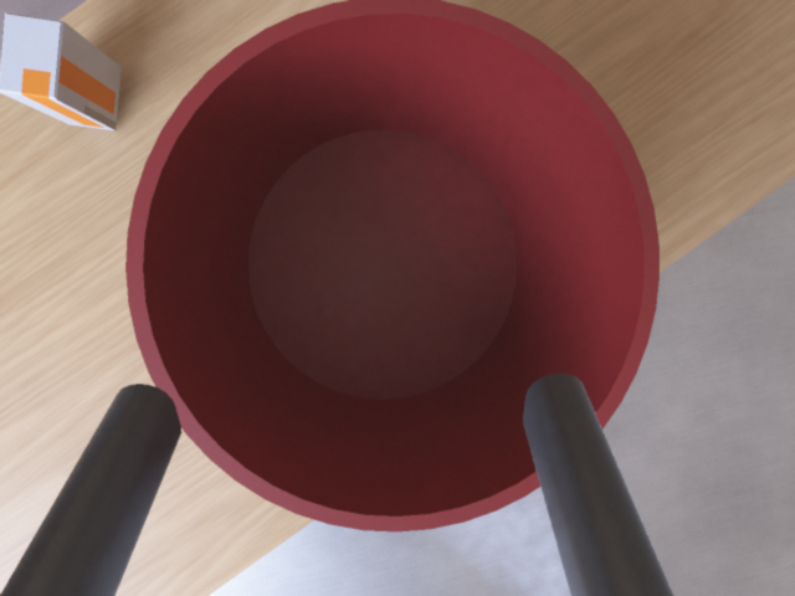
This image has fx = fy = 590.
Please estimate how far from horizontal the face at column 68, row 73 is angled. 90°
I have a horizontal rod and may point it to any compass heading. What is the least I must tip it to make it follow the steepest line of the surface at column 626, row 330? 89°
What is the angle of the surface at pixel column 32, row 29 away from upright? 90°
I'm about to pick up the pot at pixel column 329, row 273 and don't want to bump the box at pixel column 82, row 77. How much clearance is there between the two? 60 mm
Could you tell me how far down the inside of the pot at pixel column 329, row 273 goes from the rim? 103 mm
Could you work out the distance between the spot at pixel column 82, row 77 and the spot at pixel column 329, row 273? 126 mm
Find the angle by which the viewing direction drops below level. 84°
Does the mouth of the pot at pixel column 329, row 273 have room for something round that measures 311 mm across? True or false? false
